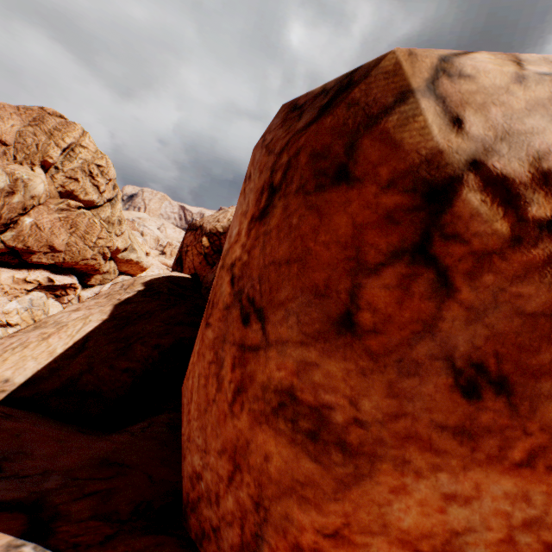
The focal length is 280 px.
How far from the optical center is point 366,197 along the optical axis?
7.58 feet

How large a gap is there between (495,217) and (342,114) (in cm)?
149

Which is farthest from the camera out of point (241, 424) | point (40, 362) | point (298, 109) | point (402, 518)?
point (40, 362)

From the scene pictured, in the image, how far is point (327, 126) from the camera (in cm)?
248

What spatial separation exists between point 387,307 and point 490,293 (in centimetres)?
72

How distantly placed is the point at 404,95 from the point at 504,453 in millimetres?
3004

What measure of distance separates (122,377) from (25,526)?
7.19 m

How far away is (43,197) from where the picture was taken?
133 feet

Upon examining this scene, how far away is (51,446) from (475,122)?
385 inches

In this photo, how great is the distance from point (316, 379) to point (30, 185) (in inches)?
2008

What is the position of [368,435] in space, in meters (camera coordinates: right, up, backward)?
(0.82, -1.42, -2.45)

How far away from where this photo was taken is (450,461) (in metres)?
2.32

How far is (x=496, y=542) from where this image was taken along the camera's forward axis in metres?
2.34

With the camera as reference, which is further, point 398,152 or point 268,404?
point 268,404

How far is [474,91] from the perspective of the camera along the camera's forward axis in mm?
2244

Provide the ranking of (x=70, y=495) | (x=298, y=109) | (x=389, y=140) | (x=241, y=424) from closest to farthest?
(x=389, y=140)
(x=298, y=109)
(x=241, y=424)
(x=70, y=495)

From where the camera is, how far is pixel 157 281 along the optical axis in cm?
1688

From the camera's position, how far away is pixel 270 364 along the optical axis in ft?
9.92

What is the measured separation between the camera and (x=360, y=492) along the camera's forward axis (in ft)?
8.39

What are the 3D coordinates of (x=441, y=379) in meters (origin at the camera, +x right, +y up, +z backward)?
(1.33, -0.84, -2.23)

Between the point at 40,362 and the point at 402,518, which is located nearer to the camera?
the point at 402,518

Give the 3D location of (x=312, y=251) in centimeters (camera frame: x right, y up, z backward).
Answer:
(34, 23, -258)

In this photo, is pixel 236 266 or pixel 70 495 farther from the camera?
pixel 70 495
